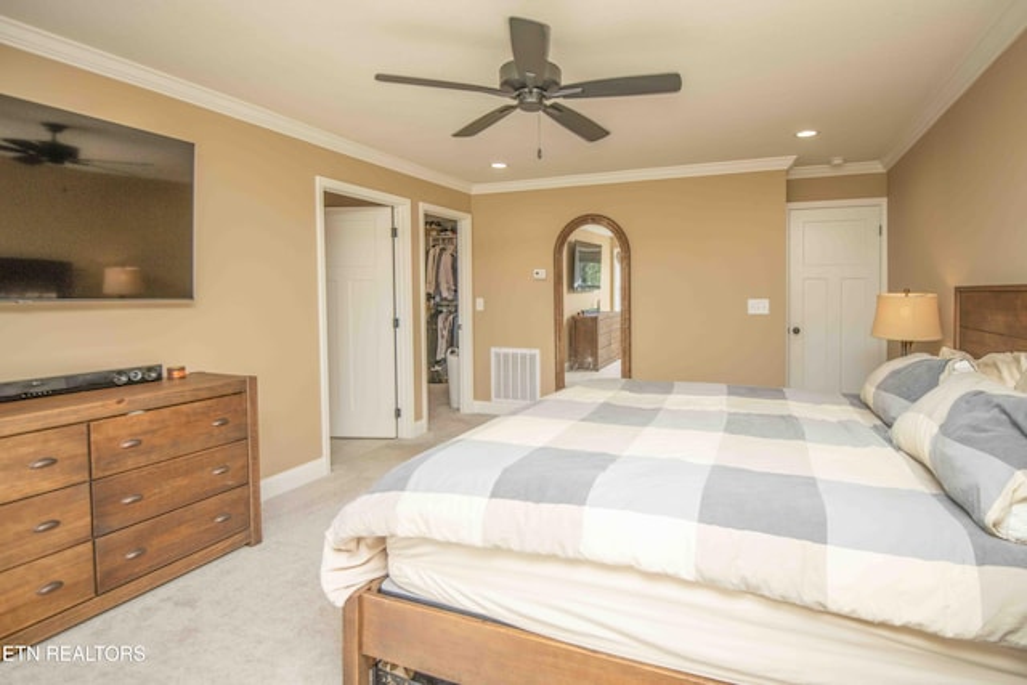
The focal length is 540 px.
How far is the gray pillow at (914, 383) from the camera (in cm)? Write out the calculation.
Edge pixels: (883, 423), (957, 358)
Actual span: about 40.0 cm
Apparent span = sqrt((957 - 883)^2 + (423 - 358)^2) = 98 px
Depth = focal length * actual span / apparent span = 540 * 40.0 / 98 = 220.4 cm
